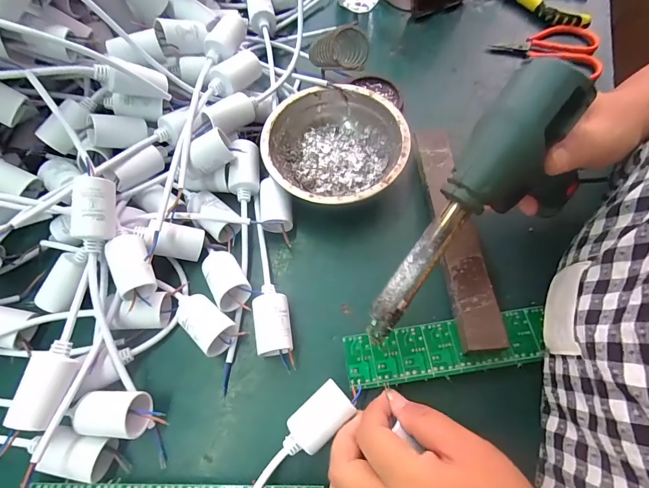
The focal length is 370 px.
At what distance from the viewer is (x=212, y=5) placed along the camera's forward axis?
41.5cm

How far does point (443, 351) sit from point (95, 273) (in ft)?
0.857

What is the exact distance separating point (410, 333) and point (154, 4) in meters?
0.381

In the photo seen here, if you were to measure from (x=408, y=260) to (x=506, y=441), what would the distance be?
154 mm

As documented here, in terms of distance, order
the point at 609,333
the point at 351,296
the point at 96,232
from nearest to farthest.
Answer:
the point at 609,333 → the point at 96,232 → the point at 351,296

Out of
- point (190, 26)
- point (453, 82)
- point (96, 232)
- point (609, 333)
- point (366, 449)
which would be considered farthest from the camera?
point (453, 82)

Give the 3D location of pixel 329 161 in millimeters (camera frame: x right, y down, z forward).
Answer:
(5, -77, 341)

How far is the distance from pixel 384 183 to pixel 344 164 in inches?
2.12

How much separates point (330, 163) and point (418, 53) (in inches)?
7.16

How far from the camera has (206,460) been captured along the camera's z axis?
260 millimetres

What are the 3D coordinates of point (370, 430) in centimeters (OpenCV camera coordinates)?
(2.8, 11.4, 22.4)

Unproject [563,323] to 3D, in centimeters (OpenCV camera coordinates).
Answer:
(14.7, 4.9, 22.5)

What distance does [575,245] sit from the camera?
0.247 m

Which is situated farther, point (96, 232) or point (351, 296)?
point (351, 296)

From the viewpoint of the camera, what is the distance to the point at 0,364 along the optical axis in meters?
0.284

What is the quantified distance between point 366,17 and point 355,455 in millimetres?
448

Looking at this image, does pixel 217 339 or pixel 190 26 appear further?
pixel 190 26

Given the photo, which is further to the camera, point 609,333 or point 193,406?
point 193,406

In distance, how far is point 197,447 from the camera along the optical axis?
0.266 m

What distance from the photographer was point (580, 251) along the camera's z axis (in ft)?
0.774

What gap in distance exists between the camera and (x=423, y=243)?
0.216 metres

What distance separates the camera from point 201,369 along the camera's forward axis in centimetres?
28.8

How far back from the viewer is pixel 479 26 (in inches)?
16.26
